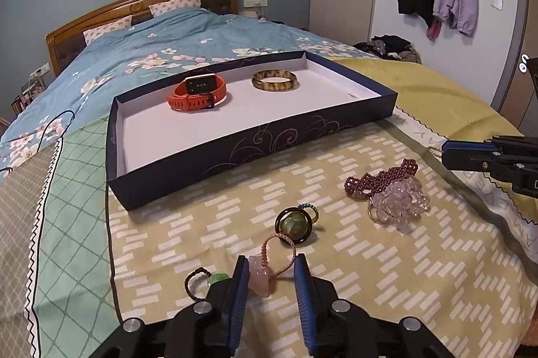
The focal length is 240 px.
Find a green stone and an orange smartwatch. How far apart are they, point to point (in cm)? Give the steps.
Green stone: pixel (294, 225), depth ~ 13.6 cm
Orange smartwatch: pixel (182, 98), depth ~ 23.4 cm
Difference across the image ~ 17.0 cm
Depth difference = 23.4 - 13.6 = 9.8 cm
Total distance = sqrt(difference across the image**2 + depth difference**2) = sqrt(17.0**2 + 9.8**2) = 19.6 cm
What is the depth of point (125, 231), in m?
0.144
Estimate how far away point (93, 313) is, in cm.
10.1
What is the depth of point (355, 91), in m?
0.281
